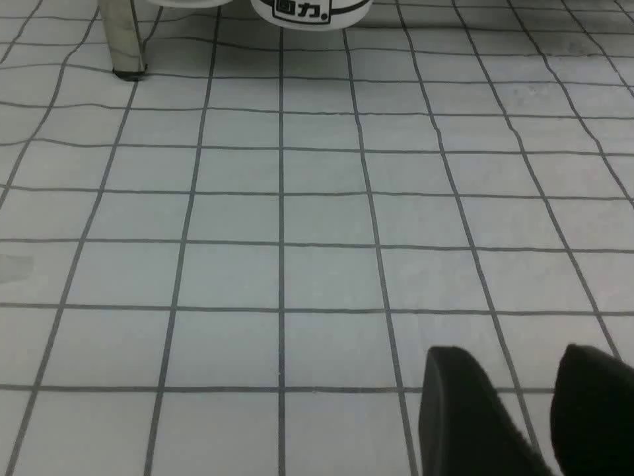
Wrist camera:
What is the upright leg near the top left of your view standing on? The leg is standing on a white surface with a dark grid pattern.
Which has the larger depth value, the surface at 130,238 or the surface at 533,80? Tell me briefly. The surface at 533,80 is farther.
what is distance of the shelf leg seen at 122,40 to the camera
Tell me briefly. It's 37.7 centimeters away.
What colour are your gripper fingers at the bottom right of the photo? Black.
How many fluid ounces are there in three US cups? There are 24 US fluid ounces in three US cups.
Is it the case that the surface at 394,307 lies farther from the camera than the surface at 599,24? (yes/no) no
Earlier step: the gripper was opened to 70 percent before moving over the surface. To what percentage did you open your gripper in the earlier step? I opened my gripper to 70 percent.
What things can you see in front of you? A grid-patterned surface, a leg, parts of two white rounded objects, and black gripper fingers.
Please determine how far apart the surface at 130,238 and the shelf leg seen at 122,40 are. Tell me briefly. Estimated: 15.6 centimeters.
